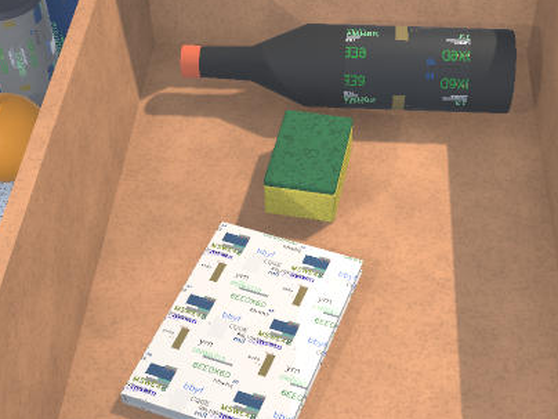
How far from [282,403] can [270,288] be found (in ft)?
0.349

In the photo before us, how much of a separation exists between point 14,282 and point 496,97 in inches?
18.79

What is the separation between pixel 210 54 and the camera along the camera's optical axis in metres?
0.932

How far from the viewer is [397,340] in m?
0.765

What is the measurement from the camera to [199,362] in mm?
739

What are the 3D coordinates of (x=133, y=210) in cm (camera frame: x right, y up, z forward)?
(-12.5, -0.1, 86.7)

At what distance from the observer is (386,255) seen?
82.6cm

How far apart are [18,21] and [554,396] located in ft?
1.802

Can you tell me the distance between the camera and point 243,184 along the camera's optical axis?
0.886 metres

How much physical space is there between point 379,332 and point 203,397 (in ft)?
0.481

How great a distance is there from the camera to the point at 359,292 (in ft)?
2.621

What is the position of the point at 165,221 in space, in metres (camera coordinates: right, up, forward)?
(-0.096, -0.011, 0.857)

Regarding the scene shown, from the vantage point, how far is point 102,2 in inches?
32.06

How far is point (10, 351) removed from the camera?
0.614 metres
